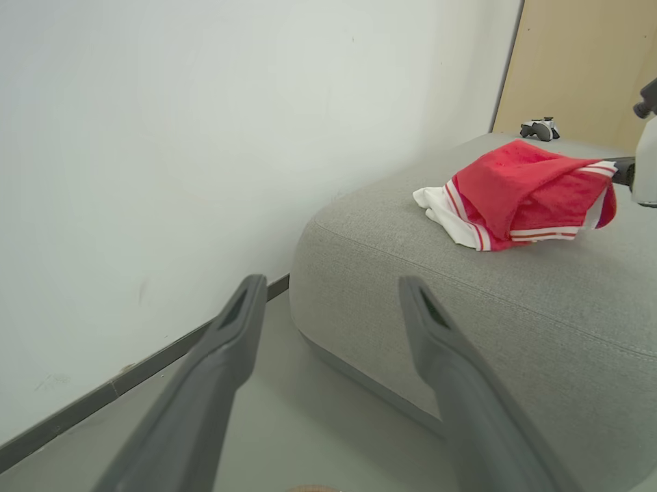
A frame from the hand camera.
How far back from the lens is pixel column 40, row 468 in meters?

0.528 meters

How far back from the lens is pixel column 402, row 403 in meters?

0.569 meters

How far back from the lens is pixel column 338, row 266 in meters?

0.530 meters

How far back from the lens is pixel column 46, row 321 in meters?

0.513 meters

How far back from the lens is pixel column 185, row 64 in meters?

0.533 meters

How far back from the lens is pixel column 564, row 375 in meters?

0.356 meters

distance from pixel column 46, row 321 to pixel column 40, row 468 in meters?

0.243 meters

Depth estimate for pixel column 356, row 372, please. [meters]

0.614 meters

